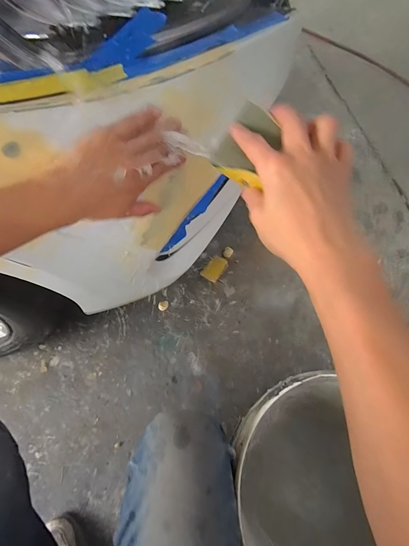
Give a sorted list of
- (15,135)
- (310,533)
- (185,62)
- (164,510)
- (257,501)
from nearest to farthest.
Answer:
(15,135)
(164,510)
(185,62)
(310,533)
(257,501)

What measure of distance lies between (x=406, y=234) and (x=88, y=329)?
102.1 centimetres

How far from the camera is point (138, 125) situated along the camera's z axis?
31.6 centimetres

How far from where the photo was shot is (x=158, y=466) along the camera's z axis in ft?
1.071

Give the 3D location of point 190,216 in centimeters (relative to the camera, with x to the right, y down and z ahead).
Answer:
(-2.3, -9.2, 46.5)

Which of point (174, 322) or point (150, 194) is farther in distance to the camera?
point (174, 322)

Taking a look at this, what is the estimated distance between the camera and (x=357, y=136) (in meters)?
1.096

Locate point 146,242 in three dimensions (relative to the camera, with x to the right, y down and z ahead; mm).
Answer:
(-90, -47, 445)

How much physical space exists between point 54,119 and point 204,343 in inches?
24.87

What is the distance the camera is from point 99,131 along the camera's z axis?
298 millimetres

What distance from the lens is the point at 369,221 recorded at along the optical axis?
95.5 cm

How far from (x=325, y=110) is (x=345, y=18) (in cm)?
75.2

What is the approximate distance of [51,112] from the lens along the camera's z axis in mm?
275

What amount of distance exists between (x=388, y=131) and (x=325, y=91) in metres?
0.331

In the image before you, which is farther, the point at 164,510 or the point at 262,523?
the point at 262,523

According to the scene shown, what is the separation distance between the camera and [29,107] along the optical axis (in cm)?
26.6

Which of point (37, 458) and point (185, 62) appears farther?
point (37, 458)

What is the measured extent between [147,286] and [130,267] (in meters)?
0.097

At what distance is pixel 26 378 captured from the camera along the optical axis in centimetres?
76.7

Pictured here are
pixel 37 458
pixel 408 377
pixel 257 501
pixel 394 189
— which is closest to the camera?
pixel 408 377

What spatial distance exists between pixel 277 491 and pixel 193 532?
257 mm

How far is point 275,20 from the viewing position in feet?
1.507

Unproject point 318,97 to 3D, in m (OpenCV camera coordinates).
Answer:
(0.520, -0.800, 1.302)
